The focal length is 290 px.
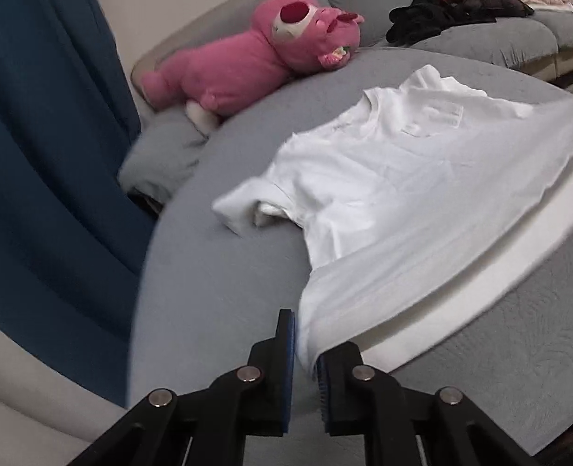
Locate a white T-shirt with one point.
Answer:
[402, 180]

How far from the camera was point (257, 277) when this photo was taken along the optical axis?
29.9 cm

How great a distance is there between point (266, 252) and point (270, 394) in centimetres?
24.9

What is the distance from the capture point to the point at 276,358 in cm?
8.9

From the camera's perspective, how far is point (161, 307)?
372 mm

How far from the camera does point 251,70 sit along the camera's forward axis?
82.9 cm

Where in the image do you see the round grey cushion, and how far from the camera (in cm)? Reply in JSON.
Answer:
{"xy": [216, 273], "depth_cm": 34.6}

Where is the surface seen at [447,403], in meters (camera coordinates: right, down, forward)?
(0.041, 0.044, 0.056)

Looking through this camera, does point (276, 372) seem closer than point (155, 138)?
Yes

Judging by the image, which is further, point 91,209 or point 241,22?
point 241,22

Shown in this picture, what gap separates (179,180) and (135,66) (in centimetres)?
90.0

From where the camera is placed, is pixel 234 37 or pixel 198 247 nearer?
pixel 198 247

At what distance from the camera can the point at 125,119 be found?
0.83 metres

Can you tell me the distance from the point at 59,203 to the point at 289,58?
0.77m

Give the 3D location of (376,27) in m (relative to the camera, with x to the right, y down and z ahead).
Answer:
(0.390, -0.946, 1.019)

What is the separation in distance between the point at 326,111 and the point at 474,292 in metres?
0.48

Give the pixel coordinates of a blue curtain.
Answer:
[22,124]

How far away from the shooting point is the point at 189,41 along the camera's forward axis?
103.1 centimetres

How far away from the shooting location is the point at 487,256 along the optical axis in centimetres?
12.3

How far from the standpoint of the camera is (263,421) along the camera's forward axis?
6.3cm
